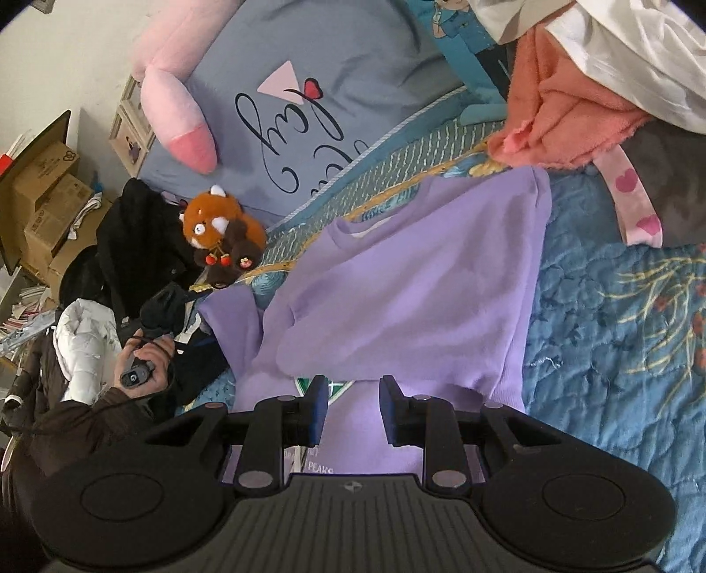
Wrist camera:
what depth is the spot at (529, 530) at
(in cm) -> approximately 3.8 cm
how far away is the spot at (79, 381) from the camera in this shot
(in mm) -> approximately 547 mm
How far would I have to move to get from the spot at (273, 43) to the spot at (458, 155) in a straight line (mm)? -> approximately 448 mm
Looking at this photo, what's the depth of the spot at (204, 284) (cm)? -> approximately 81.6 cm
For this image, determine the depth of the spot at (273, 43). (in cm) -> approximately 48.0 cm
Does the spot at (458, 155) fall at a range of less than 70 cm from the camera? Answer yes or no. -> yes
